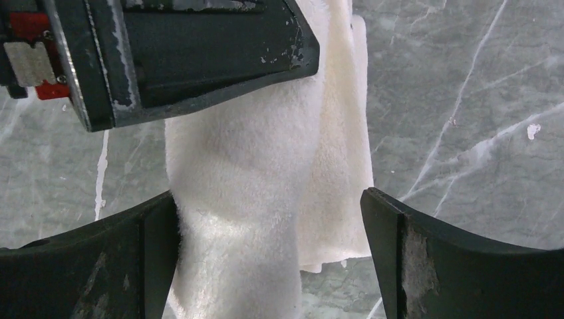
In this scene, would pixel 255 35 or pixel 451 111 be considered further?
pixel 451 111

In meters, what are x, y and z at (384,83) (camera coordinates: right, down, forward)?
(0.059, -0.045, 0.173)

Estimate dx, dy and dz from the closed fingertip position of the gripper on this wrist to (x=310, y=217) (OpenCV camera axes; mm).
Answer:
(20, 16, 19)

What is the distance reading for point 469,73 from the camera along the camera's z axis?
17.2cm

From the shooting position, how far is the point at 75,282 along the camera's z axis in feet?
0.226

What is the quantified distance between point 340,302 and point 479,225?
100mm

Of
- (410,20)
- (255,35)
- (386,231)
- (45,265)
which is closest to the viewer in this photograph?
(45,265)

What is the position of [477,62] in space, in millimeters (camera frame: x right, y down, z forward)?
(114, -57, 171)

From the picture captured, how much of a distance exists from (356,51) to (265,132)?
0.081 meters

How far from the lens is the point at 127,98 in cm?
6.1

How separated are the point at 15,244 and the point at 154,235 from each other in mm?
152

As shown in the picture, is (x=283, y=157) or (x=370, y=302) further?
(x=370, y=302)

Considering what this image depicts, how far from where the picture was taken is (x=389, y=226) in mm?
109

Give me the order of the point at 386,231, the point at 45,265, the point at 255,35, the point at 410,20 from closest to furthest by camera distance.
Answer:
the point at 45,265
the point at 255,35
the point at 386,231
the point at 410,20

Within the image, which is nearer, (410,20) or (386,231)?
(386,231)

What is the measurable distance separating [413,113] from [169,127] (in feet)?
0.451

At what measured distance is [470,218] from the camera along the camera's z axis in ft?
0.588

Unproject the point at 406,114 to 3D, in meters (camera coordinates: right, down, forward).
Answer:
(0.072, -0.026, 0.175)

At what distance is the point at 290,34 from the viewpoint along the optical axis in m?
0.099

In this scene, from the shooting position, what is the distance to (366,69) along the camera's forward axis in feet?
0.543

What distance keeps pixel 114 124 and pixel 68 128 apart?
156 mm

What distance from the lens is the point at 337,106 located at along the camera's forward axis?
0.521 feet

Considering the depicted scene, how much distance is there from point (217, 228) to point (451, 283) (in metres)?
0.081

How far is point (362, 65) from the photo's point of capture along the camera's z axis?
16.3 centimetres

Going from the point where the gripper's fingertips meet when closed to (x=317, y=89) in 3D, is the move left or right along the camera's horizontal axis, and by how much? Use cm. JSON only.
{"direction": "right", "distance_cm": 1.9}

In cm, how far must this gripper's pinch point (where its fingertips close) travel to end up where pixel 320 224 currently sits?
3.8

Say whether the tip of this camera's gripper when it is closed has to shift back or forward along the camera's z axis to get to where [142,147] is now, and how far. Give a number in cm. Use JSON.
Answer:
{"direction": "forward", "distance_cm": 3.1}
